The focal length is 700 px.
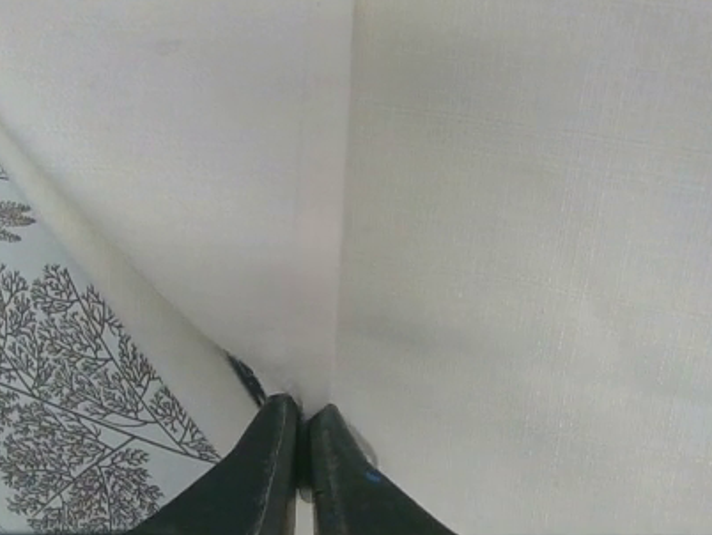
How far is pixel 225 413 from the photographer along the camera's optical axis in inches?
7.67

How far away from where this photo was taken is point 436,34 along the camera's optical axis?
6.68 inches

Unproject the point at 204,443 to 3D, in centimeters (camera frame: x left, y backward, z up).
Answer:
(4.6, -20.4, -5.3)

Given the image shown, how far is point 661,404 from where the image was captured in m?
0.18

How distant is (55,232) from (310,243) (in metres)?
0.07

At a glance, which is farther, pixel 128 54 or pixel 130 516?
pixel 130 516

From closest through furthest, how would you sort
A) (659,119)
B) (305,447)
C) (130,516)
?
(305,447), (659,119), (130,516)

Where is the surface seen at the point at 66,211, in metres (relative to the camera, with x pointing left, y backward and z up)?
(0.080, -0.189, 0.015)

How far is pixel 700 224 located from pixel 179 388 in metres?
0.14

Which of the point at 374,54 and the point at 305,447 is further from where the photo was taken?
the point at 374,54

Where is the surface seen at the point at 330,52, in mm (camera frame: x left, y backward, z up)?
(6, -172, 51)

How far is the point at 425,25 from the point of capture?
0.17 metres

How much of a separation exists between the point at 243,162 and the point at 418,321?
0.06 m

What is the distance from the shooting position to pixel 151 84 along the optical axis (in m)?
0.18

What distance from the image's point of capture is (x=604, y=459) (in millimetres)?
184

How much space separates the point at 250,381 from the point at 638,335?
102 mm

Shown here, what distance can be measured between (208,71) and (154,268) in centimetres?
5.3

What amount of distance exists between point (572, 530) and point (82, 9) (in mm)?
189

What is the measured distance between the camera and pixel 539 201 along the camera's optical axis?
0.571 feet

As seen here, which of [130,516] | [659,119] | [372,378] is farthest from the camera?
[130,516]

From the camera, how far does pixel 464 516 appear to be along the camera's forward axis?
194 millimetres

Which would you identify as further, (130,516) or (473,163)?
(130,516)

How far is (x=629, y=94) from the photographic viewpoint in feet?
0.55
